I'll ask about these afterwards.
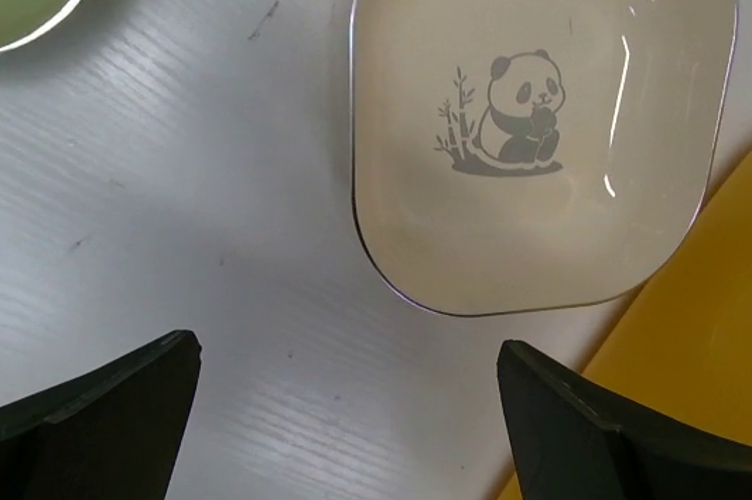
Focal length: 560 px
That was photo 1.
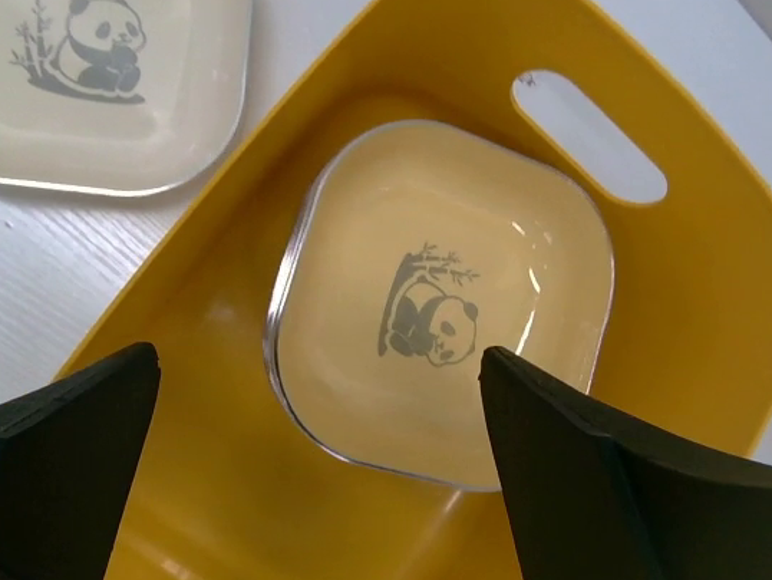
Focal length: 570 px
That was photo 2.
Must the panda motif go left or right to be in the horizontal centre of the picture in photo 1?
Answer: Left
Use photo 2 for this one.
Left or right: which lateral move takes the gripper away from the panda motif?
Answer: Right
